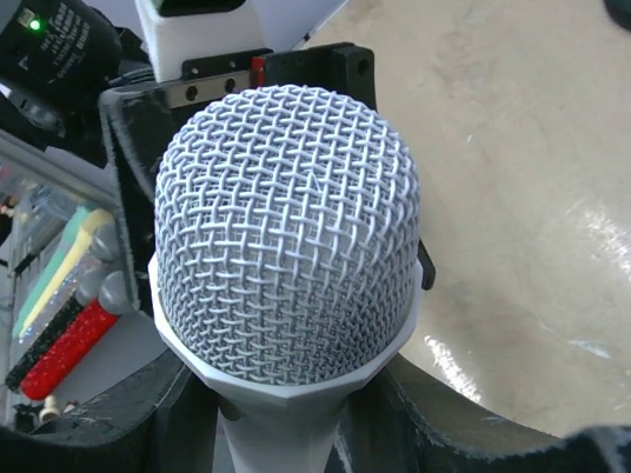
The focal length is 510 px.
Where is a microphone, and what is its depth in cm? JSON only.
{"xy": [285, 272], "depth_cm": 7.1}
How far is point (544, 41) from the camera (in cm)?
40.7
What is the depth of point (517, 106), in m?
0.403
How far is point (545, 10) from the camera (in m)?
0.418
